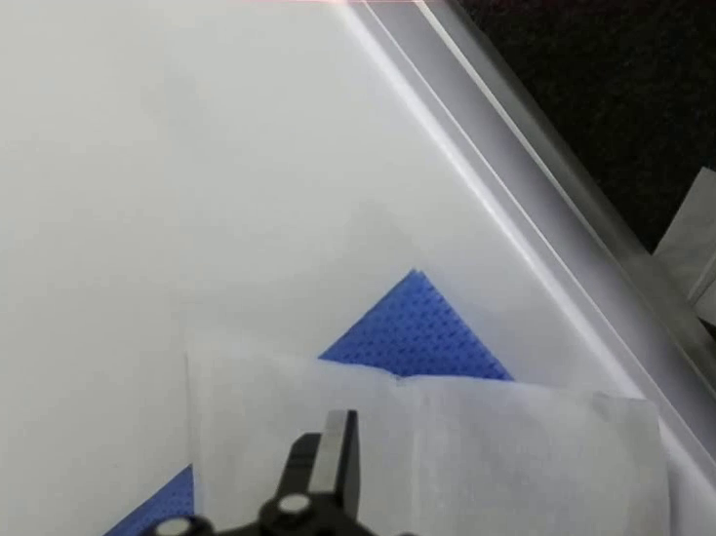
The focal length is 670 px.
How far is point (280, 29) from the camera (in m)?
0.194
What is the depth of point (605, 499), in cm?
18.8
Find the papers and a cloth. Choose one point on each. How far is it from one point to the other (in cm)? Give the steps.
Papers: pixel (511, 468), depth ≈ 19.2 cm
Cloth: pixel (415, 331), depth ≈ 19.3 cm
Gap across the image ≈ 4.8 cm
Depth gap = 19.3 - 19.2 = 0.1 cm
Straight-line distance = sqrt(gap across the image^2 + depth gap^2) = sqrt(4.8^2 + 0.1^2) = 4.8 cm
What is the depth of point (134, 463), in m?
0.250
